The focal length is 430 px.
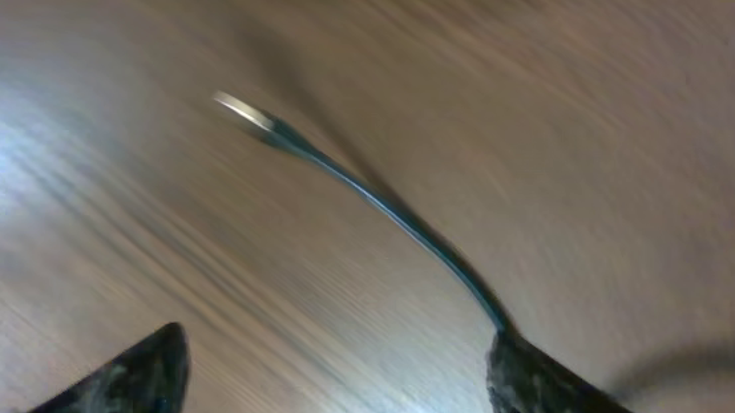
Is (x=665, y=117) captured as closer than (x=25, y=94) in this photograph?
Yes

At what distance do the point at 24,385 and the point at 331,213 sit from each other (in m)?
0.206

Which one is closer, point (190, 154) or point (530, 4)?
point (530, 4)

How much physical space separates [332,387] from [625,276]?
5.62 inches

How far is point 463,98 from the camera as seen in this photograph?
188mm

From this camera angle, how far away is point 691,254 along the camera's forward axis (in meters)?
0.189

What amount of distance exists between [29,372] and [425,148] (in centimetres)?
25.0

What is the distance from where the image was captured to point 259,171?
0.201 metres

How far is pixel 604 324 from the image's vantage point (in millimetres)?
197

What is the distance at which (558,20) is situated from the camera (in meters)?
0.179

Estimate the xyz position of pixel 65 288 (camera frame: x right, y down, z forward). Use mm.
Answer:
(-162, 44, 221)

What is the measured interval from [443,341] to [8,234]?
0.768 feet

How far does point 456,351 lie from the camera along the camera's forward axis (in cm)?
20.5

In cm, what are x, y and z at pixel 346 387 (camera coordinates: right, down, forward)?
(-1.1, 8.9, 21.3)

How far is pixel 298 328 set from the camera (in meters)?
0.211

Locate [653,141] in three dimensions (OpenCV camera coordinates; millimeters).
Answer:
(117, -27, 183)

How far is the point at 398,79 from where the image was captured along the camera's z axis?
189 millimetres

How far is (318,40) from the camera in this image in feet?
0.621

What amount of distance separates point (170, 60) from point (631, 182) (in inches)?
8.36
